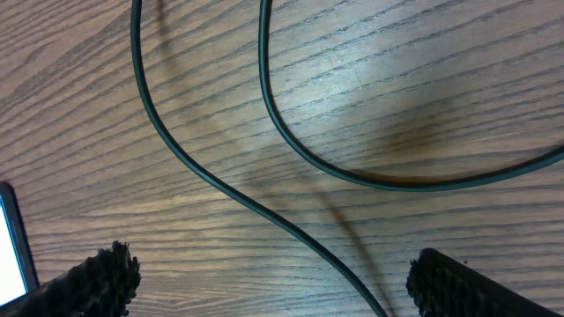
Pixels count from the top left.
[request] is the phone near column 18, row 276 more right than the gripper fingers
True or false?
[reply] false
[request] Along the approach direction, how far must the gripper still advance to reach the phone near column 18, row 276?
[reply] 9.4 cm
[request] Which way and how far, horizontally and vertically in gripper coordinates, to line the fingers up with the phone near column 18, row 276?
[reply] left 21.0 cm, down 11.1 cm
